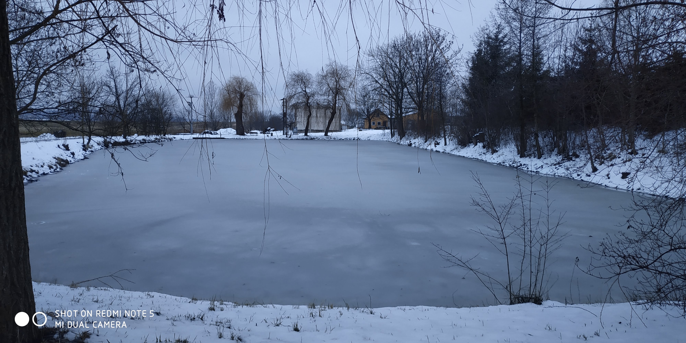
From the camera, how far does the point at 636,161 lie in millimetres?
10617

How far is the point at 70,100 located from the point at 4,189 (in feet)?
8.33

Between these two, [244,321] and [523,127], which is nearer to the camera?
[244,321]

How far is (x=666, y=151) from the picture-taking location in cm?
366

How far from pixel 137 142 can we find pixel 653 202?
5.29 metres

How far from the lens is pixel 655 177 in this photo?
372 inches

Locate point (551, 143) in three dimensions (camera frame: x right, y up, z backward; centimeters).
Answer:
(848, 115, -1555)

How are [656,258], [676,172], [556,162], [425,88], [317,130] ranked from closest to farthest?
[425,88] → [656,258] → [676,172] → [556,162] → [317,130]

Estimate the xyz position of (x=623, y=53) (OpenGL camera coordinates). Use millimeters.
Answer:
(2205, 931, -3014)

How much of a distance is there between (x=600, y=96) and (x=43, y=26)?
424 cm

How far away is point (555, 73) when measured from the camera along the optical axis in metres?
13.9

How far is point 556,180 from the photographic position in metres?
12.2

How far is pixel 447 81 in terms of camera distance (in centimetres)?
157

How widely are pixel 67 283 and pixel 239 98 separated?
4170 millimetres

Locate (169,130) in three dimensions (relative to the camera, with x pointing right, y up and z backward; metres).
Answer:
(-1.35, 0.32, -2.97)

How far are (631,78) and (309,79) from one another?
29423 millimetres

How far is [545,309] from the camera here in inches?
142

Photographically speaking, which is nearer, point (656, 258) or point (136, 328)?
point (136, 328)

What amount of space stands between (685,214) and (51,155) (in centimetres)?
1992

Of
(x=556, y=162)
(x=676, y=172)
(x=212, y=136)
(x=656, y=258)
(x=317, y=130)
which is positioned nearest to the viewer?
(x=212, y=136)

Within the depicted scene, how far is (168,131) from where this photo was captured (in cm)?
311

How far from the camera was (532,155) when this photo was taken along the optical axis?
16.1 m

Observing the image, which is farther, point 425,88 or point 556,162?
point 556,162
